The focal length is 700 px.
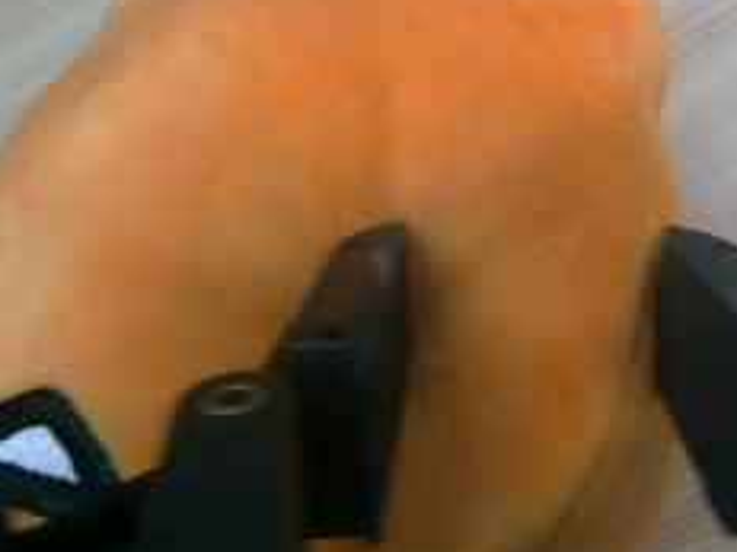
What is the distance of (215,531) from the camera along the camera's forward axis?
0.189ft

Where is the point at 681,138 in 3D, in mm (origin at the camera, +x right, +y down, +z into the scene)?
(73, -32, 152)

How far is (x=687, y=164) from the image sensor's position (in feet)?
0.49

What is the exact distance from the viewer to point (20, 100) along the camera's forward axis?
0.26m

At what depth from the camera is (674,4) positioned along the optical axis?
163 mm

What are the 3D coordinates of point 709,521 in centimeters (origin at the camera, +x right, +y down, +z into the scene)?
(6.4, 4.6, 12.2)

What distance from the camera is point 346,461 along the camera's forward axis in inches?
3.10

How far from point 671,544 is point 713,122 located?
3.65 inches

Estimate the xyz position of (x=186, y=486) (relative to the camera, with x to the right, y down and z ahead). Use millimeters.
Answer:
(-15, 18, 63)

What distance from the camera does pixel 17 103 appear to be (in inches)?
10.11

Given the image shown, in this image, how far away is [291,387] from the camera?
3.08 inches

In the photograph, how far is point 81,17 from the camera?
259mm

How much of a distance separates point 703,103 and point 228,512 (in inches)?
5.61

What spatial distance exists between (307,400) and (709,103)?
4.93 inches

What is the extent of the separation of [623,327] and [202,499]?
2.88 inches

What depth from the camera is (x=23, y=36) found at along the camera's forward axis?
26.8cm
